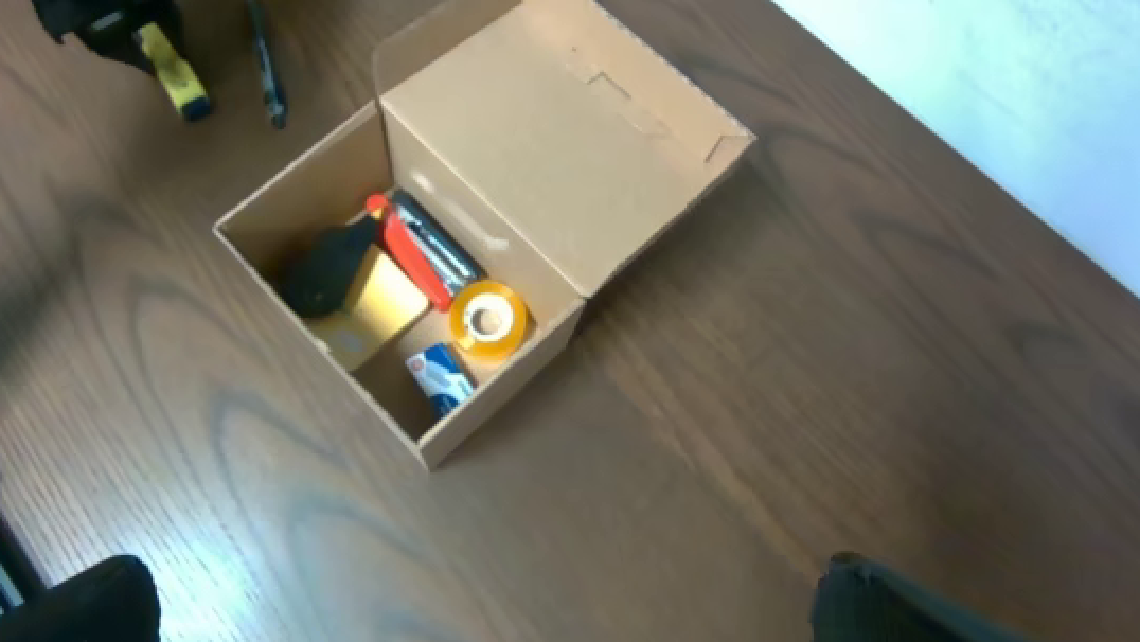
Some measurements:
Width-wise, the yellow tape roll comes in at 5 cm.
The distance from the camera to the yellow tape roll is 50 cm.
